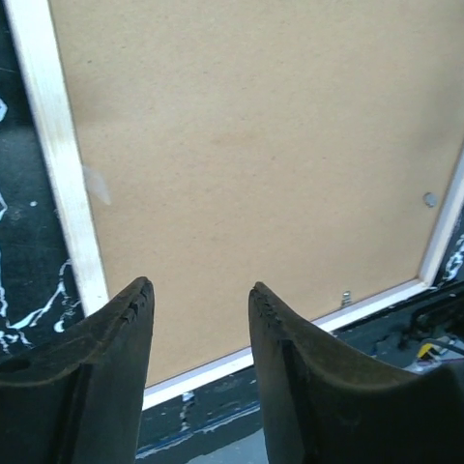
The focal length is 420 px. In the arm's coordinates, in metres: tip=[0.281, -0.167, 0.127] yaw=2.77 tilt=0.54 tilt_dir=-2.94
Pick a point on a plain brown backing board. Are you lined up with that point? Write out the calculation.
Plain brown backing board: at (275, 111)
Spot straight below the gripper: (118, 175)
Offset right in the picture: about 0.096 m
Offset up in the picture: about 0.021 m
Picture right, in the arm's axes = (cos(yaw), sin(yaw)) = (cos(2.77), sin(2.77)) = (-0.932, 0.363)
Picture up, in the arm's axes = (-sin(yaw), cos(yaw)) = (-0.363, -0.932)
Move = offset right * picture right + offset up * picture up = 0.096 * (-0.932, 0.363) + 0.021 * (-0.363, -0.932) = (-0.097, 0.015) m
New position = tip + move = (0.281, -0.167) + (-0.097, 0.015) = (0.184, -0.152) m
Distance to move = sqrt((-0.097)^2 + 0.015^2) = 0.098 m
Lined up (within 0.02 m)? 0.098 >= 0.02, so no
